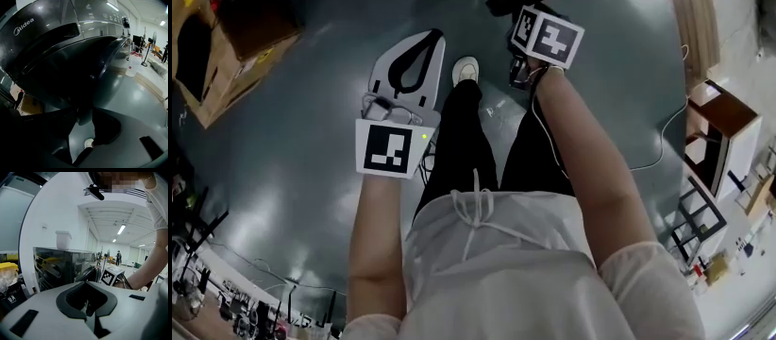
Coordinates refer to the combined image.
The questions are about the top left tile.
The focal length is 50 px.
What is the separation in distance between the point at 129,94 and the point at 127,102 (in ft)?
0.49

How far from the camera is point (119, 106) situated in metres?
0.56

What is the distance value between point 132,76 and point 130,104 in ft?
2.28

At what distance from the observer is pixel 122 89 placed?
2.230 ft

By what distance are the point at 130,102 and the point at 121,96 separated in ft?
0.53

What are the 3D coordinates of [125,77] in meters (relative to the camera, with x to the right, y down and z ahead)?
(0.827, -0.126, 0.791)

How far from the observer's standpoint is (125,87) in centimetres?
68.2

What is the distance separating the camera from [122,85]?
711mm

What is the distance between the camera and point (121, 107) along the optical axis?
1.782ft

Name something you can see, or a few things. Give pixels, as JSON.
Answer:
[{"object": "washer", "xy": [30, 36]}]

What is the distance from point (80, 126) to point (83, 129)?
61 millimetres

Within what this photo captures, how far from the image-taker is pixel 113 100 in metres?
0.63

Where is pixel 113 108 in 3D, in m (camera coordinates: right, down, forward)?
(0.402, 0.341, 0.569)

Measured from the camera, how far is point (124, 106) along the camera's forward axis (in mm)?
530

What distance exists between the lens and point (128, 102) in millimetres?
534
